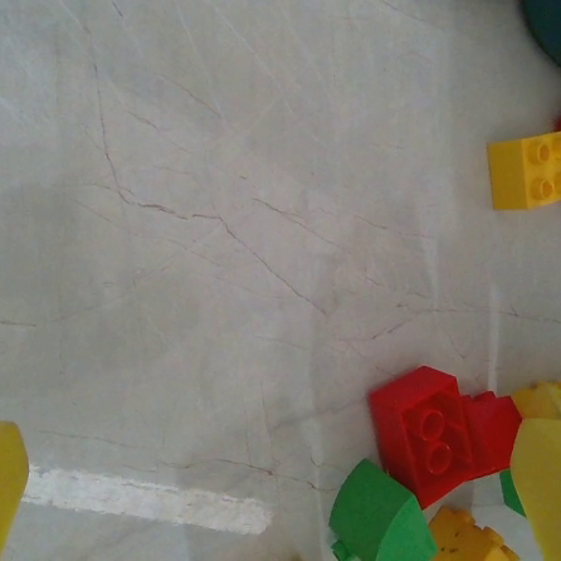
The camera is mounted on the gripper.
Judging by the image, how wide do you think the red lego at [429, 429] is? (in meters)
about 0.038 meters
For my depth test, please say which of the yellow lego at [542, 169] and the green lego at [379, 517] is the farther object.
the yellow lego
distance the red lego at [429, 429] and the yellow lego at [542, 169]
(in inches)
about 5.0 inches
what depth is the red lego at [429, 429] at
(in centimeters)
about 20.4 centimeters
